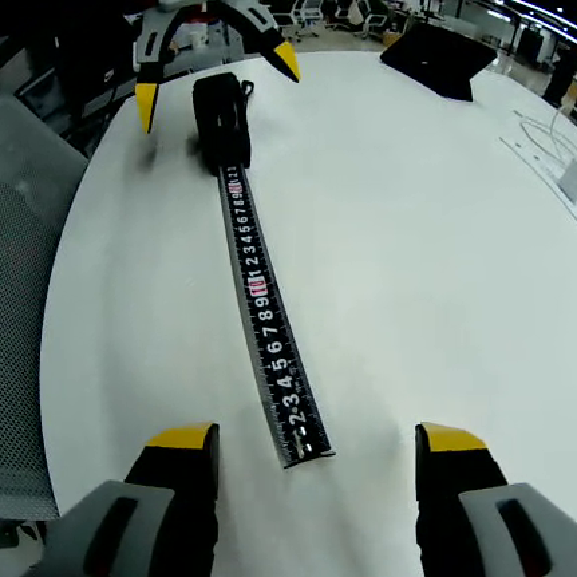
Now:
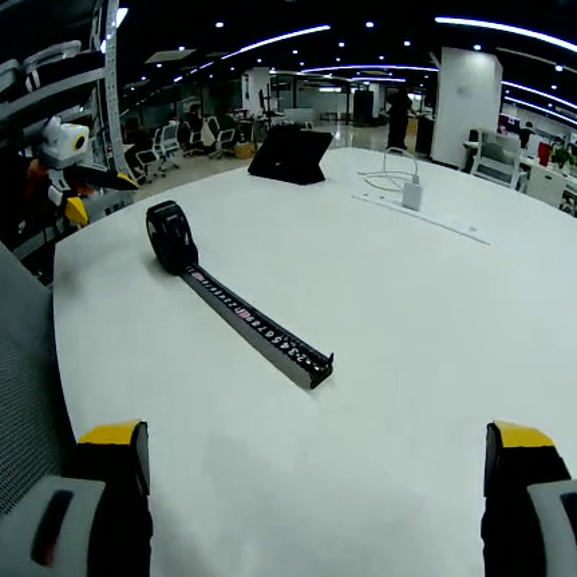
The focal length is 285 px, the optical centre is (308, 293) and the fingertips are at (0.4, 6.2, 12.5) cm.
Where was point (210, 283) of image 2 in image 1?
[245, 203]
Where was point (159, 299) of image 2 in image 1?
[184, 204]
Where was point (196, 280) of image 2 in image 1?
[228, 193]
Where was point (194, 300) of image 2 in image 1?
[216, 218]
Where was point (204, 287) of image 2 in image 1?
[230, 207]
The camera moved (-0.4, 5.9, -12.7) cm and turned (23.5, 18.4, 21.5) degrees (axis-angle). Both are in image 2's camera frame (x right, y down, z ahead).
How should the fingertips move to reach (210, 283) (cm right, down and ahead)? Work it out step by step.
In image 1: (245, 203)
Lens distortion: small
With the camera's turn undone = (245, 203) rotated by (-23.5, -18.4, -21.5) degrees = (131, 368)
Parallax in y = 368 - 283 = 85 px
Pixels from centre = 368 - 293 = 75 px
Depth = (focal length * move down - pixels from centre * move ahead) / parallax = (285 * 5.9 - 75 * (-12.7)) / 85 = (1681.5 - (-952.5)) / 85 = 2634 / 85 = 31.0 cm
Right of the camera ~ -11.0 cm
Down from the camera ~ -1.2 cm
Offset = (right, down, depth) - fingertips = (-11.0, -1.2, 31.0) - (0.4, 6.2, 12.5) = (-11.4, -7.4, 18.5) cm
Would the fingertips close on that exact spot? no
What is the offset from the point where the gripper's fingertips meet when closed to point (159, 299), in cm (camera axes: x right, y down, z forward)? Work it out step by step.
In image 1: (184, 204)
Lens distortion: noticeable, but triangulation still works here
With the camera's turn undone = (184, 204) rotated by (-23.5, -18.4, -21.5) degrees = (47, 399)
Parallax in x = 47 - 159 = -112 px
Pixels from centre = 47 - 308 = -261 px
Depth = (focal length * move right - pixels from centre * move ahead) / parallax = (285 * (-0.4) - (-261) * (-12.7)) / (-112) = (-114 - 3314.7) / (-112) = -3428.7 / (-112) = 30.6 cm
Right of the camera ~ -17.7 cm
Down from the camera ~ 0.6 cm
Offset = (right, down, depth) - fingertips = (-17.7, 0.6, 30.6) - (0.4, 6.2, 12.5) = (-18.1, -5.6, 18.1) cm
Would the fingertips close on that exact spot? no
